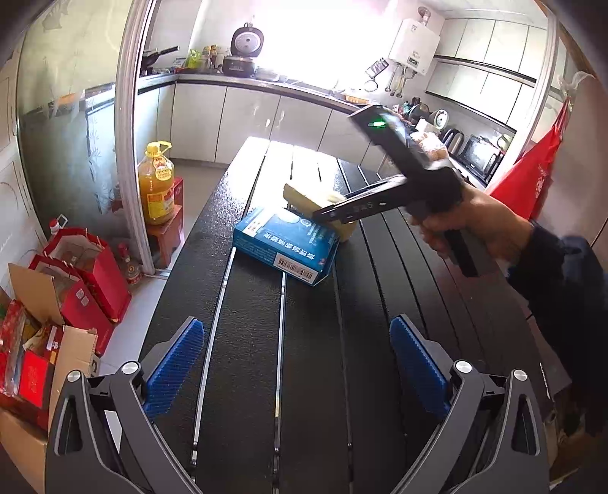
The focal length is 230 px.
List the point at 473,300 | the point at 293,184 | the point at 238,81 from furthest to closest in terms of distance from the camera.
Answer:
the point at 238,81
the point at 473,300
the point at 293,184

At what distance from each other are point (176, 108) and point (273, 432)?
6.250ft

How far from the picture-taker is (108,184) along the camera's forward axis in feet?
2.206

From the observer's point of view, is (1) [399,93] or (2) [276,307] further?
(1) [399,93]

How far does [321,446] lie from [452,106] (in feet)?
8.472

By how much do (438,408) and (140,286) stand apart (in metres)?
1.124

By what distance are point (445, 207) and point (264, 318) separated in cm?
19.1

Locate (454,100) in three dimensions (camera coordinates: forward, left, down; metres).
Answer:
(1.385, -1.403, -1.388)

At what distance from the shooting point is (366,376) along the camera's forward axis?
0.646 feet

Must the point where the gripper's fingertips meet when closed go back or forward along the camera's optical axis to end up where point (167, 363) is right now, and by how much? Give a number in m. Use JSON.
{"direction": "back", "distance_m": 0.055}

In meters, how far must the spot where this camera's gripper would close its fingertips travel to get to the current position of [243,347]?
0.087

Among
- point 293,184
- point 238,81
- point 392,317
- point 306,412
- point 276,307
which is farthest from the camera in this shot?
point 238,81

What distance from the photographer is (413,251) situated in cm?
38.0

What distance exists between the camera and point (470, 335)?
271 mm

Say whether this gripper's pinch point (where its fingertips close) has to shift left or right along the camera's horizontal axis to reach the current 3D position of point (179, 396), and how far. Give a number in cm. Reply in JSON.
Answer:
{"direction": "left", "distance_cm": 9.1}

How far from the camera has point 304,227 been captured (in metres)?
0.270

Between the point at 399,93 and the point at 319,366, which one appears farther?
the point at 399,93

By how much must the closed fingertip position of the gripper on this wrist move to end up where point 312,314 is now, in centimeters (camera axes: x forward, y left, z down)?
(10.3, -1.5, 2.5)

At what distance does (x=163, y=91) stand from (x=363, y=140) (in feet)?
5.021

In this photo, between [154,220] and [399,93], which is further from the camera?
[399,93]

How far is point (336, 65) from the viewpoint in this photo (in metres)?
1.580

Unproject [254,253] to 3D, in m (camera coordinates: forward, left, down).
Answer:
(0.252, 0.048, -0.003)

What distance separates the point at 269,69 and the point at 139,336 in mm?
1930

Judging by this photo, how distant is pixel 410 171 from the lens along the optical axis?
167mm

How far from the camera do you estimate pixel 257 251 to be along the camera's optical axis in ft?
0.816

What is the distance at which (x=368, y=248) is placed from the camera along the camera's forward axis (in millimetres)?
345

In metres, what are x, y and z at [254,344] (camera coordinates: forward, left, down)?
(0.193, 0.038, 0.078)
